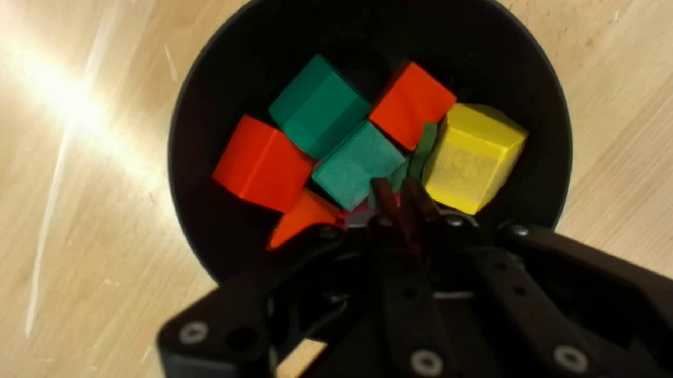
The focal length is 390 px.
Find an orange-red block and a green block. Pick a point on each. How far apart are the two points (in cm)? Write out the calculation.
Orange-red block: at (263, 171), depth ≈ 18.4 cm
Green block: at (318, 109), depth ≈ 17.9 cm
Offset across the image ≈ 3.9 cm
Depth offset = 18.4 - 17.9 = 0.5 cm
Total distance = √(offset across the image² + depth offset²) = √(3.9² + 0.5²) = 3.9 cm
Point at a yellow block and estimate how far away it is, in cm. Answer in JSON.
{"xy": [470, 163], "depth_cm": 16.8}
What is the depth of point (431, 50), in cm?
18.2
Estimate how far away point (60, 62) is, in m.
0.22
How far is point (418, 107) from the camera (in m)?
0.18
